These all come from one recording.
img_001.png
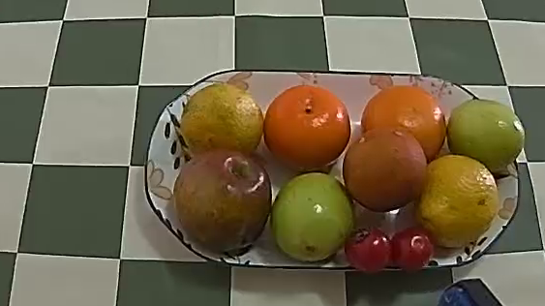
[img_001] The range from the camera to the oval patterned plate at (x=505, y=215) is 0.376 m.
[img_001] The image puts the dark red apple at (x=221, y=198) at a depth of 0.361 m.
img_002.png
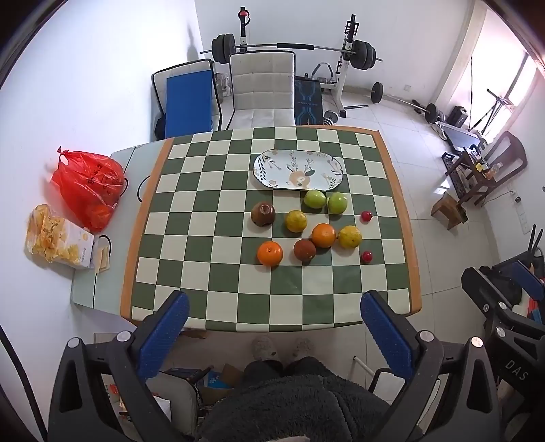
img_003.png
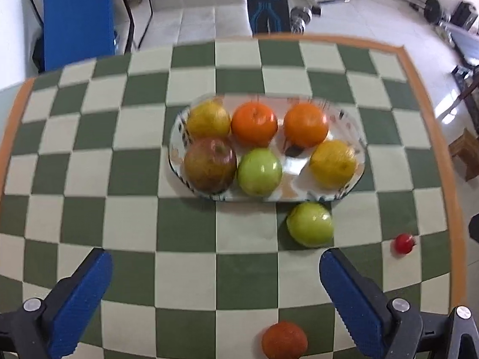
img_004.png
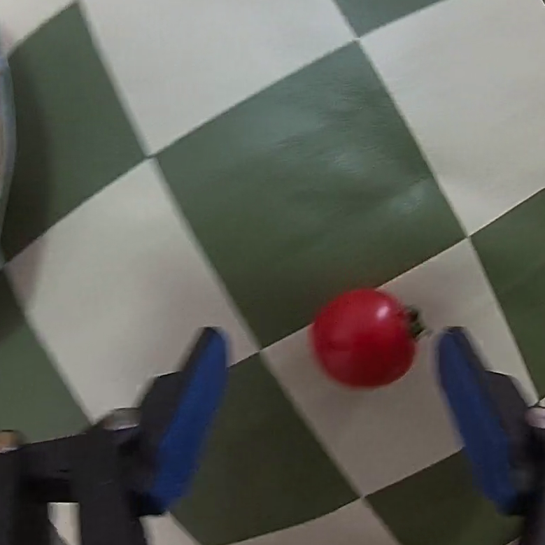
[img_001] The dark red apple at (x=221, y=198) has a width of 0.063 m.
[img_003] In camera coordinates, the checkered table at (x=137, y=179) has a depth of 0.358 m.
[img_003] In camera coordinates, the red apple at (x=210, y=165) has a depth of 0.289 m.
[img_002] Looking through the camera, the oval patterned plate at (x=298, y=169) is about 0.633 m away.
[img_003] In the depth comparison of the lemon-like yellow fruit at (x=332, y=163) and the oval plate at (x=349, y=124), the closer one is the lemon-like yellow fruit.
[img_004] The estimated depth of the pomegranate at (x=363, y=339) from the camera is 0.117 m.
